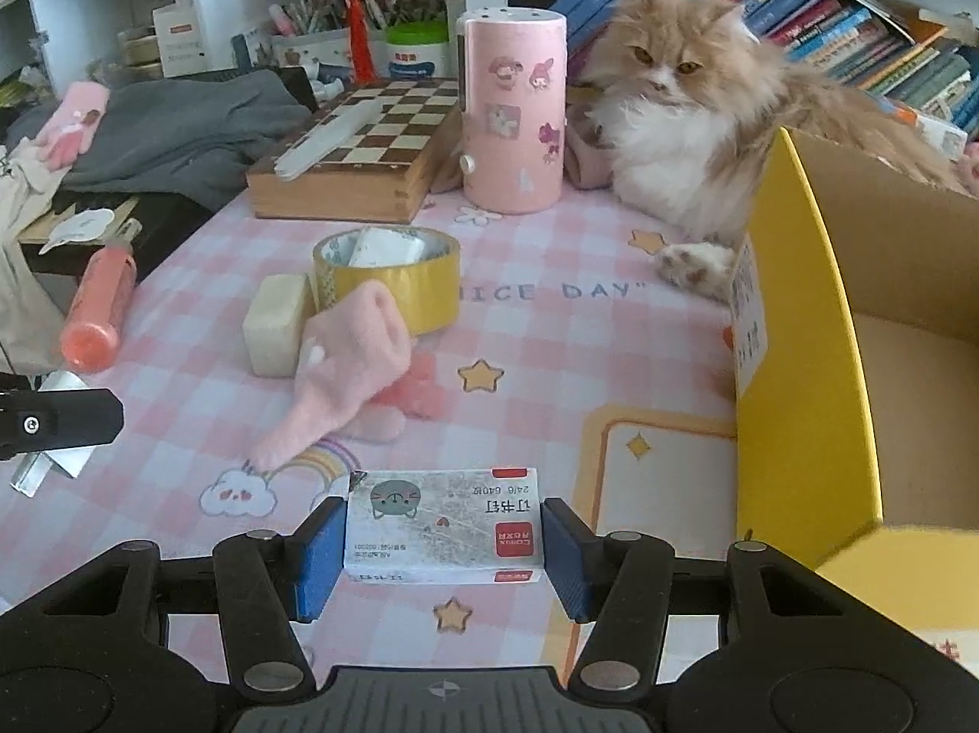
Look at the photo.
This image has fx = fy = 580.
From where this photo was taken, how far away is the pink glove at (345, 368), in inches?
11.3 in
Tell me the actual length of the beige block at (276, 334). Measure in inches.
2.6 in
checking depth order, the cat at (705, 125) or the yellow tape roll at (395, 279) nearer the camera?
The yellow tape roll
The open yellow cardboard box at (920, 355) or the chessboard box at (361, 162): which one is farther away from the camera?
The chessboard box
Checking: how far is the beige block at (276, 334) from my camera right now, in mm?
314 mm
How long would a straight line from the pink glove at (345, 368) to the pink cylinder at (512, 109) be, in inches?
9.7 in
